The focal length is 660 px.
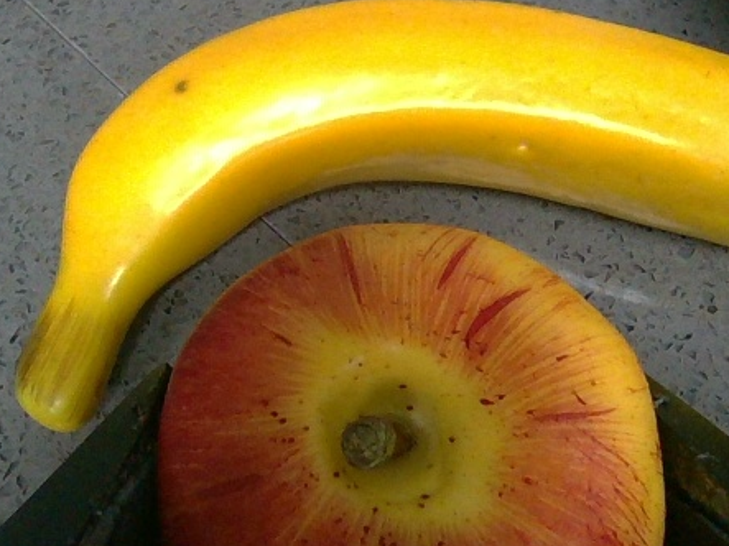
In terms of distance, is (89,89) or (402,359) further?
(89,89)

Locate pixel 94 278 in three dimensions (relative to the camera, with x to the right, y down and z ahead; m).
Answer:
(-0.053, 0.001, 0.126)

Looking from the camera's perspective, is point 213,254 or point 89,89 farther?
point 89,89

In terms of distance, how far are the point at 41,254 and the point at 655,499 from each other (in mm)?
137

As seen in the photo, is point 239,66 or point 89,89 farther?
point 89,89

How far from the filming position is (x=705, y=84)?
135 mm

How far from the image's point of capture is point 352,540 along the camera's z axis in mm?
69

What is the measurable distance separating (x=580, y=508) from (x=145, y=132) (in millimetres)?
103

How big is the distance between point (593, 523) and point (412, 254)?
0.118 ft

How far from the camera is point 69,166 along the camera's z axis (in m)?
0.164

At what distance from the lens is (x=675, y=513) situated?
0.082m

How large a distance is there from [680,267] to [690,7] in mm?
89

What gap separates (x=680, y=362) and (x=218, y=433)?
0.372ft

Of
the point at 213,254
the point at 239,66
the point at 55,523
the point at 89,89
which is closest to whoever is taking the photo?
the point at 55,523

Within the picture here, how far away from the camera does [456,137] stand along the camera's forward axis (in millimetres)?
137

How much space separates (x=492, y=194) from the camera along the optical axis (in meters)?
0.164

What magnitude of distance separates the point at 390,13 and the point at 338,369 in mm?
91

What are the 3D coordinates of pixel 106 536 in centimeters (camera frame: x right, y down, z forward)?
(-2.5, 2.5, 6.3)

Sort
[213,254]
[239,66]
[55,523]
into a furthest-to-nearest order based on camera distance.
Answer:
[213,254] → [239,66] → [55,523]

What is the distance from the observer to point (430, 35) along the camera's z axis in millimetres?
135

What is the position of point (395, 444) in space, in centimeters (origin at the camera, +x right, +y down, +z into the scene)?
(0.3, 1.9, 7.6)

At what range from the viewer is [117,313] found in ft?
0.419

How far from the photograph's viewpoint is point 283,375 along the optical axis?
3.01 inches
